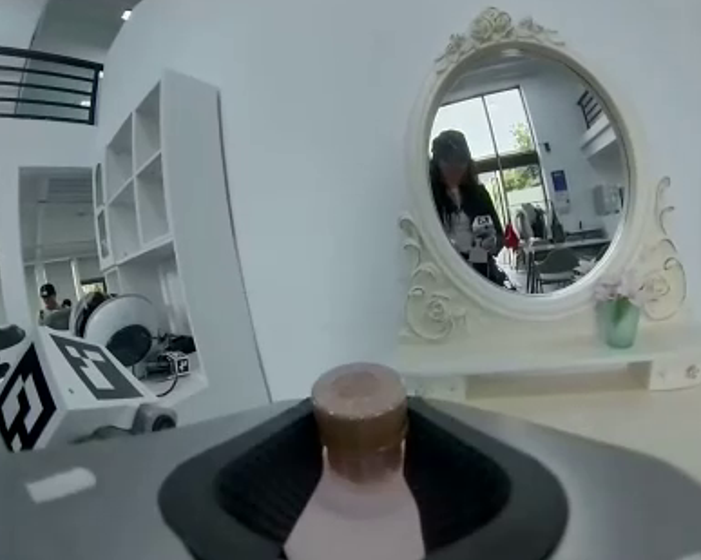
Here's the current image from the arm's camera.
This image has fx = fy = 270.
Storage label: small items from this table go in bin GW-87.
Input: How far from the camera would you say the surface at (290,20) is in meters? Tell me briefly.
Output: Estimated at 0.711m.
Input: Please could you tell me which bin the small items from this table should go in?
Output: They should go in bin GW-87.
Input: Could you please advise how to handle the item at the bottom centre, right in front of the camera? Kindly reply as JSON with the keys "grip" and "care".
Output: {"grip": "hold it gently but securely around its body", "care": "keep it upright and avoid squeezing or twisting the top"}
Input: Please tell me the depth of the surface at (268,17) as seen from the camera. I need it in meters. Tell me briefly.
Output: About 0.752m.
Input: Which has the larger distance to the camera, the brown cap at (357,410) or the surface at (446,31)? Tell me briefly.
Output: It would be the surface at (446,31).
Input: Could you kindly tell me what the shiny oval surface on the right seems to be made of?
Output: It seems to be made of reflective glass.
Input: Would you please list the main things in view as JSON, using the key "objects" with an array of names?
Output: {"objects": ["oval mirror with an ornate frame", "green vase with pale flowers", "white shelving unit", "pinkish item with a brown cap", "box with black and white markers", "black railing"]}
